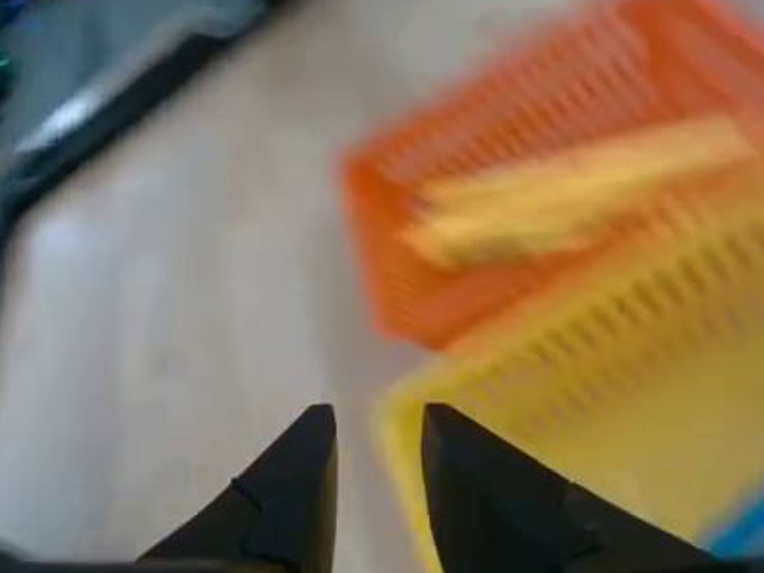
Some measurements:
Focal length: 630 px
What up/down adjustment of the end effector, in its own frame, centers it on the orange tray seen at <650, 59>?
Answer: Up 0.072 m
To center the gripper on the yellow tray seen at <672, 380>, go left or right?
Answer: Right
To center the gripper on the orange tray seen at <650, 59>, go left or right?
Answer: Right
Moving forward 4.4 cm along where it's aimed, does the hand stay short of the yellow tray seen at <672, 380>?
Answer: Yes
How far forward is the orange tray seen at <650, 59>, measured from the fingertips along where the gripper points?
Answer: 0.189 m
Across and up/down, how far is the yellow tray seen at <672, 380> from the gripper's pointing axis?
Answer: Right 0.109 m and down 0.036 m
